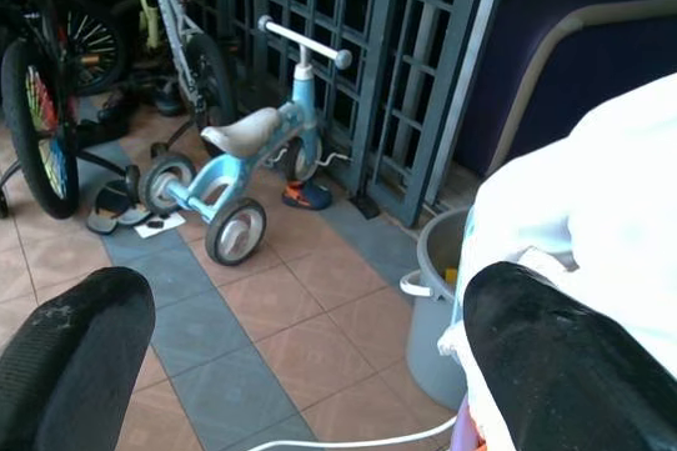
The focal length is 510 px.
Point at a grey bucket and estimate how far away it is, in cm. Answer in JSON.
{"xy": [436, 372], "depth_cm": 94.7}
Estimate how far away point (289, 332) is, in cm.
108.5
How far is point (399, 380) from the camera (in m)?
1.006
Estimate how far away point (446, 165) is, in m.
1.321
